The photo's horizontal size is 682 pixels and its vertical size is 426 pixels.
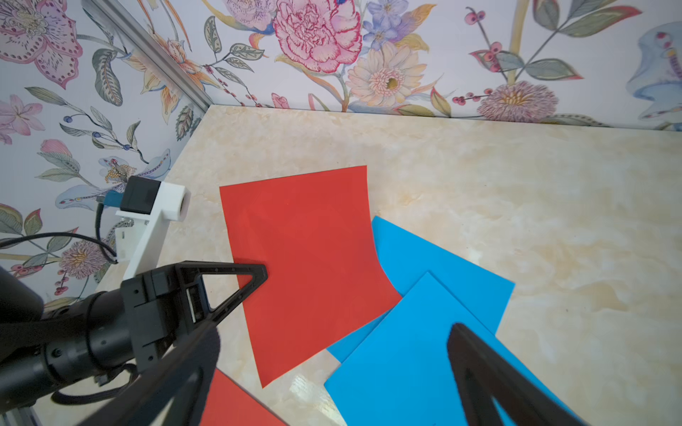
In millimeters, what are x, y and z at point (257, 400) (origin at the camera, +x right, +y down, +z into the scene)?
(-104, 247, 325)

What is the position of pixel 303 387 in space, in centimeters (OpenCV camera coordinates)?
(-4.0, 22.1, 31.2)

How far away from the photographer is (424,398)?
0.876 ft

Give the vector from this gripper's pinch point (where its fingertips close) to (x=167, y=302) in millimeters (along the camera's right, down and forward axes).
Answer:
(-124, 16, 82)

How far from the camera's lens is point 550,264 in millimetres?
280

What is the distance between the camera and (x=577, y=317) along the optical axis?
0.831ft

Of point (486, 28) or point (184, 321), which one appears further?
point (486, 28)

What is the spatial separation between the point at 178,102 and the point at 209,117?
0.249 feet

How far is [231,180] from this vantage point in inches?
20.81

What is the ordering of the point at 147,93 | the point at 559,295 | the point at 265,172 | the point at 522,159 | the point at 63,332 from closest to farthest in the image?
the point at 63,332 → the point at 559,295 → the point at 522,159 → the point at 265,172 → the point at 147,93

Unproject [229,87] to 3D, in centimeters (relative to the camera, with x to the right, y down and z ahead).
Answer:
(-26.2, -28.0, 59.9)

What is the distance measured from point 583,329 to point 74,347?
1.466 feet

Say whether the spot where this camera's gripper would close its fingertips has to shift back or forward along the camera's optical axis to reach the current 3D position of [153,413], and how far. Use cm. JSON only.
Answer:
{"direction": "back", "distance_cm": 3.1}

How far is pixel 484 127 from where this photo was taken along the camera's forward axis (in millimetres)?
381

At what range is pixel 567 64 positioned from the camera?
27.6cm

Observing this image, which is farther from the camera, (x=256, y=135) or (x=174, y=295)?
(x=256, y=135)

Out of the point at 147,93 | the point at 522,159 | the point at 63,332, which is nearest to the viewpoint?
the point at 63,332

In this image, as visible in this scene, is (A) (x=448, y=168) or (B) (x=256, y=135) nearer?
(A) (x=448, y=168)

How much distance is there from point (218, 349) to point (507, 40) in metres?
0.392

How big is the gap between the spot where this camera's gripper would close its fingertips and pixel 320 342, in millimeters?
206

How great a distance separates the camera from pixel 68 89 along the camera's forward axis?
44.7 cm

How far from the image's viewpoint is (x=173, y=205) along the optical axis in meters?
0.203

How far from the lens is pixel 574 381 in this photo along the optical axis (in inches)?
9.26

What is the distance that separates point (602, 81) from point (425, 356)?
36.3 centimetres

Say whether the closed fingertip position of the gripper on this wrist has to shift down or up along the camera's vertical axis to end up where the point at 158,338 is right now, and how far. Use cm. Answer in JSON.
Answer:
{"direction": "down", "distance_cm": 3.5}

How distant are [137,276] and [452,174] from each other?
38.8 cm

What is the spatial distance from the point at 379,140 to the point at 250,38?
0.299 metres
